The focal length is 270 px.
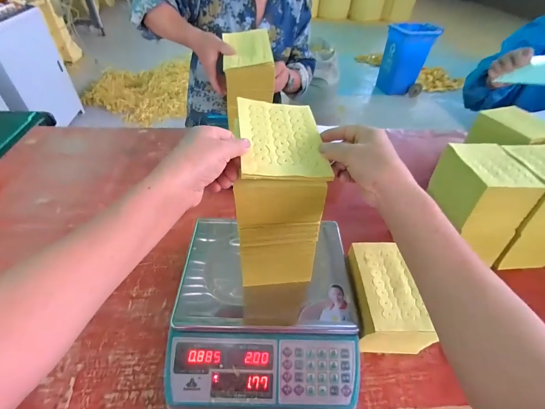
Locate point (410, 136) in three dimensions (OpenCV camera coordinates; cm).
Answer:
(51.7, -25.7, 103.2)

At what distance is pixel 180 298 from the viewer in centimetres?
44.4

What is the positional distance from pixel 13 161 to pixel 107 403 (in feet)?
2.56

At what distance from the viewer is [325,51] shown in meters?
2.15

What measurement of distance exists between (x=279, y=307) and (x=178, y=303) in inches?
6.68

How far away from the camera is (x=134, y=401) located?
43.3cm

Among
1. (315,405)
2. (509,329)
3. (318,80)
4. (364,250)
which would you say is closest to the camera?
(509,329)

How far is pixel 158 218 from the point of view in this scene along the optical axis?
0.26m

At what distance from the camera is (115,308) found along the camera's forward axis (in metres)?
0.53

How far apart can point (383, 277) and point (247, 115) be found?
0.35 metres

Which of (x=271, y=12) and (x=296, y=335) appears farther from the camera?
(x=271, y=12)

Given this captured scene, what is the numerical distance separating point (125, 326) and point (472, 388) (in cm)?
53.0

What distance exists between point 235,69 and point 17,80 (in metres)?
2.24

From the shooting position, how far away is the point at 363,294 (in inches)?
17.83

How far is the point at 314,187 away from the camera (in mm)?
351

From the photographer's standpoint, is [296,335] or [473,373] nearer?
[473,373]

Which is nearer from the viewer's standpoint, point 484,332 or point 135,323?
point 484,332

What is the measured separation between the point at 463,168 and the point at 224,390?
613mm

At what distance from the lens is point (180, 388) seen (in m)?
0.41

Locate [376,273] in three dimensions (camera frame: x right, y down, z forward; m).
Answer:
(0.180, 0.119, 0.474)

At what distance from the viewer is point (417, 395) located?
46.4 cm

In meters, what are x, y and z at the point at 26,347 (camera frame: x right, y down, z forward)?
(-0.183, 0.106, 0.204)

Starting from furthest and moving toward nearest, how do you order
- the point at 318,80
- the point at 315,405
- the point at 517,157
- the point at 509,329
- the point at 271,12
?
the point at 318,80, the point at 271,12, the point at 517,157, the point at 315,405, the point at 509,329
